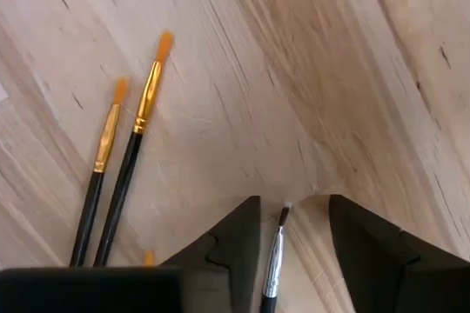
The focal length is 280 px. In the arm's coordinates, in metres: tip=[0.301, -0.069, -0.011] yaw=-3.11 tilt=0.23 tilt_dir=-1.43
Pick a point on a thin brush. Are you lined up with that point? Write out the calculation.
Thin brush: at (275, 262)
Where the gripper would land: (299, 199)
Offset right in the picture ≈ -0.010 m
Offset up in the picture ≈ -0.027 m
Picture right, in the arm's axes = (cos(yaw), sin(yaw)) = (cos(-3.11), sin(-3.11)) = (-1.000, -0.032)
Picture up, in the arm's axes = (-sin(yaw), cos(yaw)) = (0.032, -1.000)
Move = offset right * picture right + offset up * picture up = -0.010 * (-1.000, -0.032) + (-0.027) * (0.032, -1.000) = (0.009, 0.027) m
Goal = tip + move = (0.301, -0.069) + (0.009, 0.027) = (0.310, -0.042) m
Distance to move = sqrt(0.009^2 + 0.027^2) = 0.028 m
Lined up (within 0.02 m)? 0.028 >= 0.02, so no
